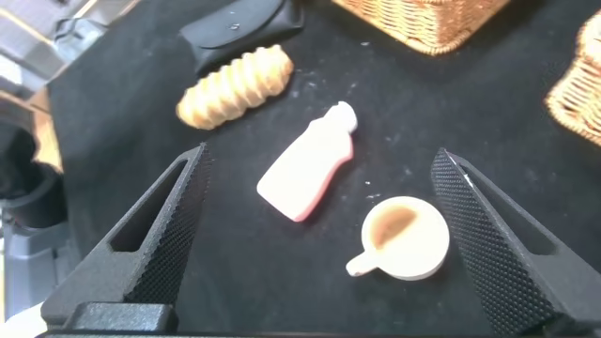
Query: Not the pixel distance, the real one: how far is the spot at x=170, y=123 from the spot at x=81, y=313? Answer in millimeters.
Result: Straight line: 386 mm.
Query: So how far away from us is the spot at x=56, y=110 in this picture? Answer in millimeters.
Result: About 558 mm.
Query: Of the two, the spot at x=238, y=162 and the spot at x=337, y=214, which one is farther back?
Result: The spot at x=238, y=162 sits farther back.
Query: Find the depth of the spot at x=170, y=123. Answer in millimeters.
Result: Roughly 414 mm.
